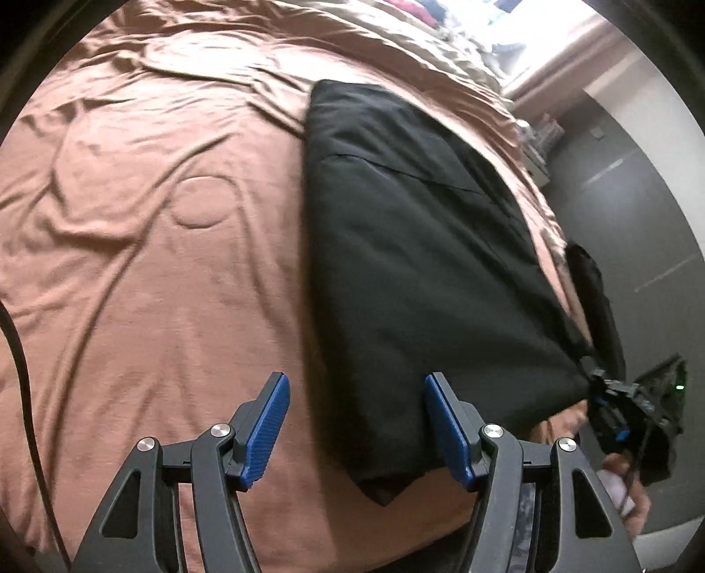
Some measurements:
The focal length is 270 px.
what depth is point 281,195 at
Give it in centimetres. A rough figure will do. roughly 19 centimetres
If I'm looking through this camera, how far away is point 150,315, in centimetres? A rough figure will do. roughly 12 centimetres
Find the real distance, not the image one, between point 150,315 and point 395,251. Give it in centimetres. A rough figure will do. roughly 14 centimetres
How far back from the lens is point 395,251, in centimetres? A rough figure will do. roughly 15 centimetres
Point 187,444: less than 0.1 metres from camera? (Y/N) Y
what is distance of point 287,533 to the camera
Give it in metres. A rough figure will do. roughly 0.11 metres
